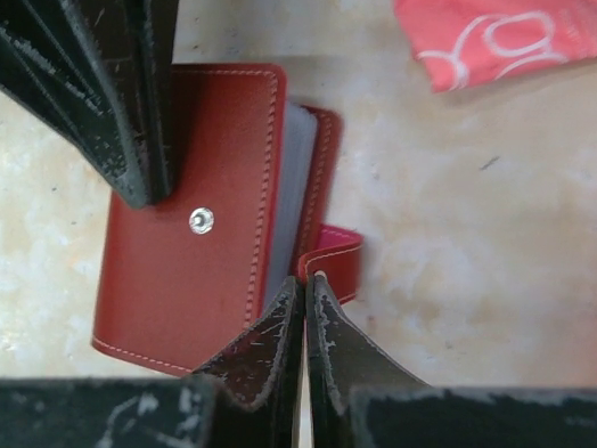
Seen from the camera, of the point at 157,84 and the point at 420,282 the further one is the point at 420,282.
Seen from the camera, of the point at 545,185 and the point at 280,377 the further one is the point at 545,185.
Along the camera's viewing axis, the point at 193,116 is 6 inches out.
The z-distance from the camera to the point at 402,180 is 7 inches.
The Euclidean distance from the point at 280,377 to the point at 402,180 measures 5 inches.
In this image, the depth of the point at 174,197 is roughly 7 inches.
